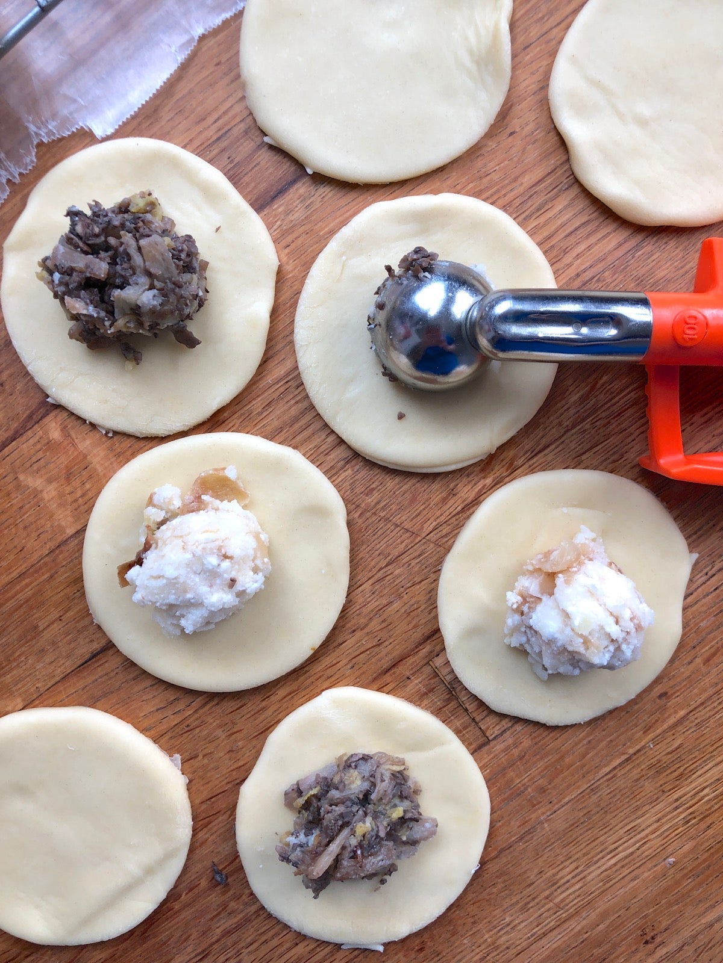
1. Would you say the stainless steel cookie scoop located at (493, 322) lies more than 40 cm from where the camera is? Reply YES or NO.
NO.
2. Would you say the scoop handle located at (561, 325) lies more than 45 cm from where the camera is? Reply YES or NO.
NO.
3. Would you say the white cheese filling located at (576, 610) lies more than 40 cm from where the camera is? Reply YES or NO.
NO.
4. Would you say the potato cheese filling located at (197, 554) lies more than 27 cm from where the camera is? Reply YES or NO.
NO.
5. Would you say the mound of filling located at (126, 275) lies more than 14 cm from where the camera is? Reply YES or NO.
YES.
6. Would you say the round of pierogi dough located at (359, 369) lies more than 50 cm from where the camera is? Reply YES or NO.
NO.
